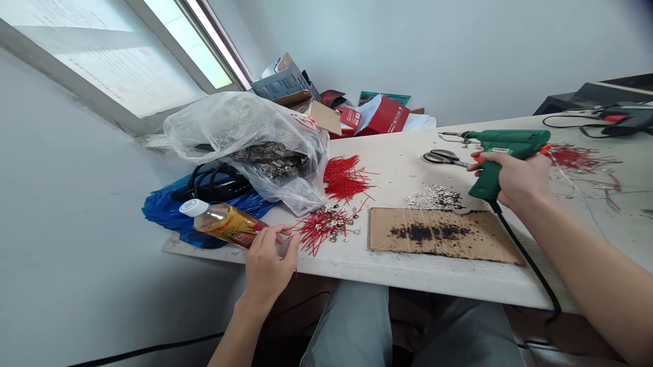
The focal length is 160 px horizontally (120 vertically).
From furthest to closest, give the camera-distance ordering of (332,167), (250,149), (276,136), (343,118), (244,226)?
(343,118) → (332,167) → (250,149) → (276,136) → (244,226)

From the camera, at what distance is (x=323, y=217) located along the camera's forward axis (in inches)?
14.31

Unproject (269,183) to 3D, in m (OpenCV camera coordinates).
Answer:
(-0.126, -0.002, 0.361)

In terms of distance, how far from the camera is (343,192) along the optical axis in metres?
0.41

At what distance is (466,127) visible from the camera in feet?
1.89

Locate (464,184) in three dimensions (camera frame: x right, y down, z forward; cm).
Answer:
(30.0, 0.1, 35.4)

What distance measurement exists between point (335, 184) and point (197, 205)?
29.5 centimetres

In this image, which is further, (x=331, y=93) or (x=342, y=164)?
(x=331, y=93)

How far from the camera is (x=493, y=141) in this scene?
0.28 meters

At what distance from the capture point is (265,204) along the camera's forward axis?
1.346 feet

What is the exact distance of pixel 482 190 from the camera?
29.0 cm

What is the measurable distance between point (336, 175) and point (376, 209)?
0.578 ft

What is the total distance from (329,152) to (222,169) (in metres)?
0.35

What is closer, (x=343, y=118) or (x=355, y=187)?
(x=355, y=187)

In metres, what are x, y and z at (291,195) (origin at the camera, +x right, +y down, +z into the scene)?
(-0.076, 0.031, 0.358)

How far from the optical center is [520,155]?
25.2 centimetres

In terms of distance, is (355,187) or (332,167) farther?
(332,167)

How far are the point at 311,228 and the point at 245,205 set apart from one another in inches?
6.59

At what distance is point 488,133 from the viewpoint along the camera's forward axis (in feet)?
0.97

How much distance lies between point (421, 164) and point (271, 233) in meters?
0.42

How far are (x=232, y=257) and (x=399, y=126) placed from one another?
3.862 ft

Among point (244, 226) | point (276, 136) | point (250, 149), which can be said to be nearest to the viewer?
point (244, 226)

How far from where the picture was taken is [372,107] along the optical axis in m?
1.06
